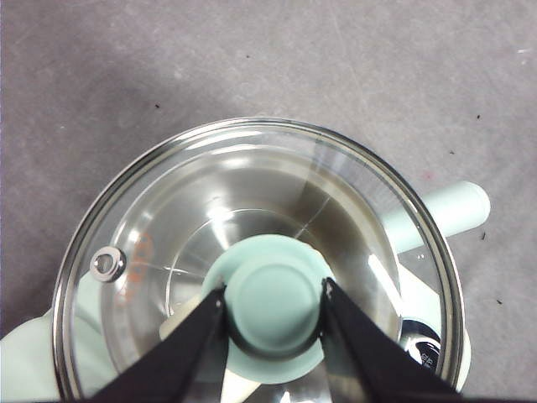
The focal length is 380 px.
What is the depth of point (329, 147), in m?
0.17
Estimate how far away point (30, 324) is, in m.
0.23
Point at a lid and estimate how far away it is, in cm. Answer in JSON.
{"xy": [265, 207], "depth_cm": 17.9}
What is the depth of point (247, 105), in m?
0.38
